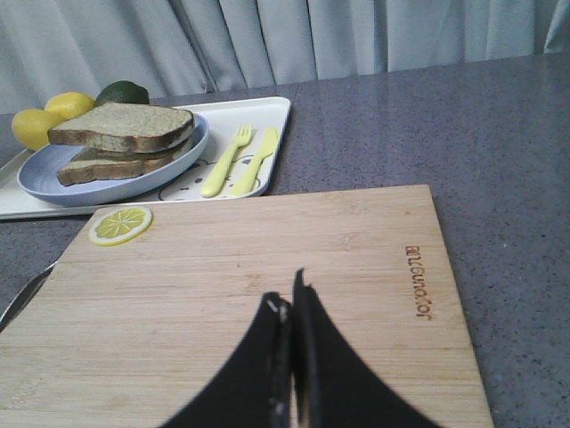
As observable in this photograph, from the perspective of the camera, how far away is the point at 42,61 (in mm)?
771

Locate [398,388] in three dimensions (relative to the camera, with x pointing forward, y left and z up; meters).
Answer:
(0.243, -0.064, -0.101)

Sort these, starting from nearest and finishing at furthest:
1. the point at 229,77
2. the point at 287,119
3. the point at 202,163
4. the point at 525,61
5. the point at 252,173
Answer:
the point at 252,173 → the point at 202,163 → the point at 287,119 → the point at 525,61 → the point at 229,77

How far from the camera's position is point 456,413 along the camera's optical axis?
0.747ft

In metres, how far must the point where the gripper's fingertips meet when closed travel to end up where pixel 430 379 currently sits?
0.16

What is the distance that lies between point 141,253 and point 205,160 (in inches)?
7.37

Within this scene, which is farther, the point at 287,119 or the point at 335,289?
the point at 287,119

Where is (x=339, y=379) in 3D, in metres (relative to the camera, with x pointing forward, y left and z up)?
(0.073, -0.010, -0.029)

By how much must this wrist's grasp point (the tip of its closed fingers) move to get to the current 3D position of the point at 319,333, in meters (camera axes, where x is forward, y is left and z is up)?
(-0.027, -0.005, 0.006)

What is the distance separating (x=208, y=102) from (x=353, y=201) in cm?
40.6

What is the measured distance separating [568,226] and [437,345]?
175 millimetres

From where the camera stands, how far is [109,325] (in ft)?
1.04

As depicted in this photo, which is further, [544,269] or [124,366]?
[544,269]

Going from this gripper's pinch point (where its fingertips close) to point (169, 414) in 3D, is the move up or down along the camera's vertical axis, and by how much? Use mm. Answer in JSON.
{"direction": "down", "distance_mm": 88}

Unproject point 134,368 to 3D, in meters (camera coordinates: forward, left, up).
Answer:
(0.283, 0.095, -0.106)

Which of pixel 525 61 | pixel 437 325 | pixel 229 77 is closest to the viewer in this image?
pixel 437 325

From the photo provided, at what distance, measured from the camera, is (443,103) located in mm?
572

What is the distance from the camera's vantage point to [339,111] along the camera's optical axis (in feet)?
1.99

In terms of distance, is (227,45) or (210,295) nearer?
(210,295)

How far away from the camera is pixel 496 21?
2.113ft

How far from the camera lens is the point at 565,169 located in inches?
16.18

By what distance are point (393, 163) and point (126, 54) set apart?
0.51 metres

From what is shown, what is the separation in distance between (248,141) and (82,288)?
0.899ft

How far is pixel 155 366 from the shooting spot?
0.28 meters

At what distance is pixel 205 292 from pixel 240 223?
0.08m

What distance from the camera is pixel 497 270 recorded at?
322mm

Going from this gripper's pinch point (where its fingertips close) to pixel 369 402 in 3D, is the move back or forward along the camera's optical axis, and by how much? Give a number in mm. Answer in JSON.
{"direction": "back", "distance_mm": 50}
